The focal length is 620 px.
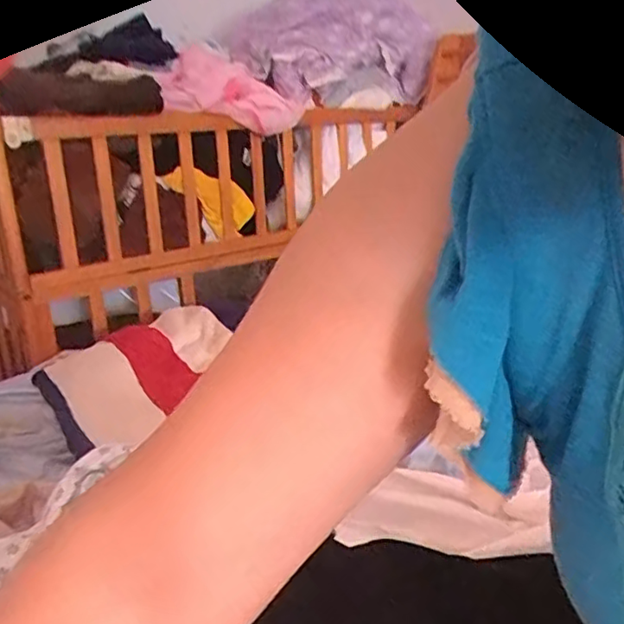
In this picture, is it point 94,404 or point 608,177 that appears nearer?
point 608,177

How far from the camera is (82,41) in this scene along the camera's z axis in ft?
5.408

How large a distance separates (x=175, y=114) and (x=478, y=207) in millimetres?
1184

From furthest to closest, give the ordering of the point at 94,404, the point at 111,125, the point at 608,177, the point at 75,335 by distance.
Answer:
the point at 75,335 → the point at 111,125 → the point at 94,404 → the point at 608,177

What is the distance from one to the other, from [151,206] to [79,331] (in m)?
0.371

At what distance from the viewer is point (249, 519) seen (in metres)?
0.268

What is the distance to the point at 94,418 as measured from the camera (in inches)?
41.10

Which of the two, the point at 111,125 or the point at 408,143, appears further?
the point at 111,125

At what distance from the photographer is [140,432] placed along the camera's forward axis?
1089 millimetres

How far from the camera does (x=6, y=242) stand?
116.7 cm

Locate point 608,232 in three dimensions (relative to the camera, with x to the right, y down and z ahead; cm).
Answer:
(9.8, -2.6, 20.4)

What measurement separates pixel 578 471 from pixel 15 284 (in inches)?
47.81

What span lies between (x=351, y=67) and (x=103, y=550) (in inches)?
60.08

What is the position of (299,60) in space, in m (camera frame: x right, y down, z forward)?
(-0.032, -0.638, 1.559)

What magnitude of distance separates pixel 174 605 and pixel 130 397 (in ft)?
2.737

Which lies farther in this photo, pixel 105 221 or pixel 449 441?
pixel 105 221

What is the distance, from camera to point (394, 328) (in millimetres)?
233

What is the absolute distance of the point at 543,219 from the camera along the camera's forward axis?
0.679 ft

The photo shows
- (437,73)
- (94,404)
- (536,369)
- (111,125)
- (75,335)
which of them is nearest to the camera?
(536,369)

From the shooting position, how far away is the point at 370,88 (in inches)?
63.86

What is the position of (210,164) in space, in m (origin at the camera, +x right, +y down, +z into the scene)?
(-0.222, -0.322, 1.345)

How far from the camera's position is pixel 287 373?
258 mm

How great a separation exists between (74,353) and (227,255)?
0.444 m
